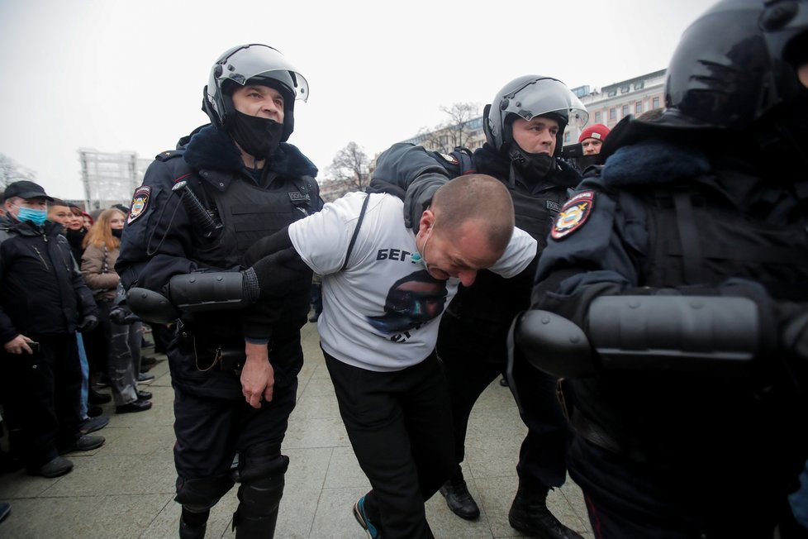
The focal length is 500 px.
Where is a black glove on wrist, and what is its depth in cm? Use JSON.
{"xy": [420, 197], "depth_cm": 129.4}
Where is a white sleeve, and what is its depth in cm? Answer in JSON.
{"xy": [327, 234], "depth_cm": 130.2}
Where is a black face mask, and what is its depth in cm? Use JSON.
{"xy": [256, 134], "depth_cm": 161.3}
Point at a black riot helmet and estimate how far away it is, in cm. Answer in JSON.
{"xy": [253, 73], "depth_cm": 158.4}
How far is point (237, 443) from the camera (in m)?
1.595
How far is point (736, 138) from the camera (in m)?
0.967
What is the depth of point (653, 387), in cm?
93.3
